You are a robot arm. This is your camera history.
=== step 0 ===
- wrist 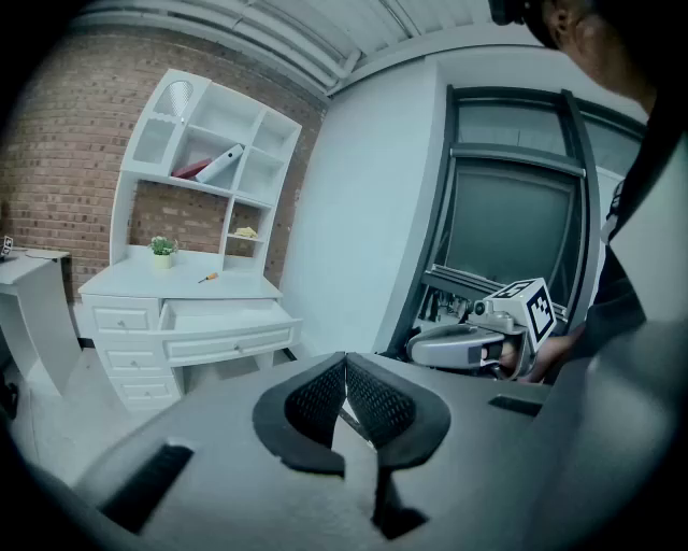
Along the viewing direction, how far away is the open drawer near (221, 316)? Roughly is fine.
The depth is 0.70 metres.
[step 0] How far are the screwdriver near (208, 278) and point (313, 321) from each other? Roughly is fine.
Best guess: 0.78 metres.
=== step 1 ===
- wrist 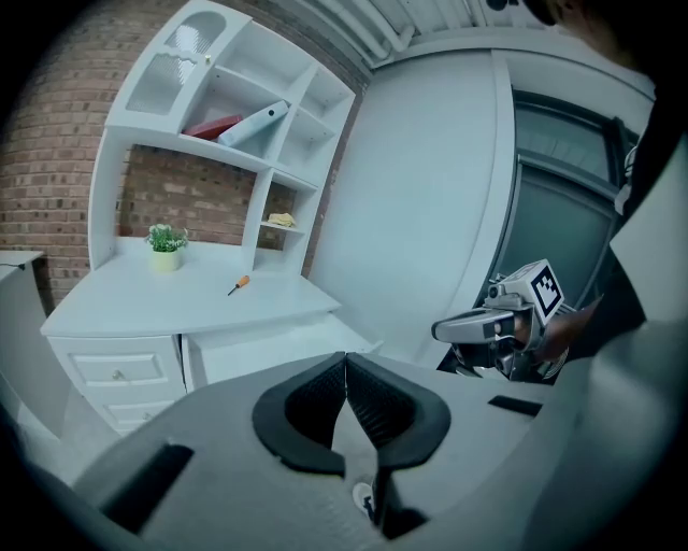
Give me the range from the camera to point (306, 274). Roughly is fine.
The camera is 1.41 metres from point (306, 274).
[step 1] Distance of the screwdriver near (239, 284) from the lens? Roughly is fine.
Approximately 0.57 metres.
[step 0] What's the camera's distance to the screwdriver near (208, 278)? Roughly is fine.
That's 0.75 metres.
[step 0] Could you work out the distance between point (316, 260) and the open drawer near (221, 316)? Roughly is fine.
My estimate is 0.74 metres.
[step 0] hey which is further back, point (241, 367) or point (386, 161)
Point (241, 367), by depth.
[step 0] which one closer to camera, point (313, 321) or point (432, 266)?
Looks like point (432, 266).
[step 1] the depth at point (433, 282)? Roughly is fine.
The camera is 0.76 metres from point (433, 282).
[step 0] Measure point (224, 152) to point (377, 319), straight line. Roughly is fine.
The distance is about 1.48 metres.
